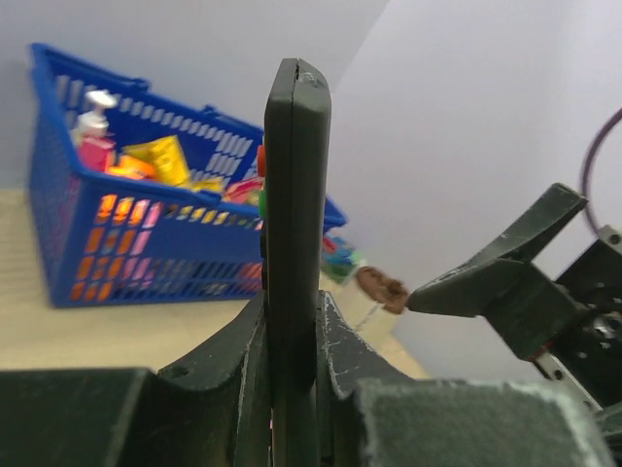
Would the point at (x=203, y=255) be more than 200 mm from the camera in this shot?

Yes

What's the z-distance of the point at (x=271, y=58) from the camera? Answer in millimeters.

Seen from the camera, the point at (x=271, y=58) lies at a depth of 746 mm.

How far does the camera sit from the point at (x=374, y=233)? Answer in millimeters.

The estimated depth of the point at (x=374, y=233) from the camera is 894 mm.

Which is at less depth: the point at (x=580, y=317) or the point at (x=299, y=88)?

Looking at the point at (x=580, y=317) and the point at (x=299, y=88), what sits nearer the lens is the point at (x=299, y=88).

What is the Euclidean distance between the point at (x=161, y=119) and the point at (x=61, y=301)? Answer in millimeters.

The distance of the point at (x=161, y=119) from the point at (x=61, y=301) is about 316 mm.

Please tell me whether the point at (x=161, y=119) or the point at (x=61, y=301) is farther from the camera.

Comparing the point at (x=61, y=301) and the point at (x=161, y=119), the more distant object is the point at (x=161, y=119).

